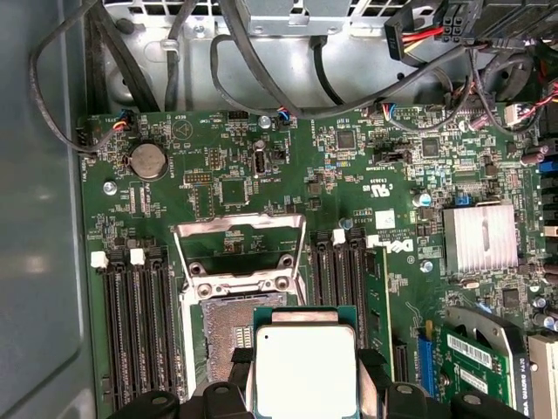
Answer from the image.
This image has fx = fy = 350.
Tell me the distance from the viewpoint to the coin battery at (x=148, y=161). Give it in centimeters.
20 cm.
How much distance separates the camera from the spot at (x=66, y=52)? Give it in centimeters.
20 cm.
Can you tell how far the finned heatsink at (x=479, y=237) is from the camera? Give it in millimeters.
222 mm.
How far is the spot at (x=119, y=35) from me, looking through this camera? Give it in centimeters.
21 cm.
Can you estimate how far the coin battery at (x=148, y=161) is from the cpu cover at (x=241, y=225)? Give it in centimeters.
7 cm.
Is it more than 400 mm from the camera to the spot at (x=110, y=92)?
No.
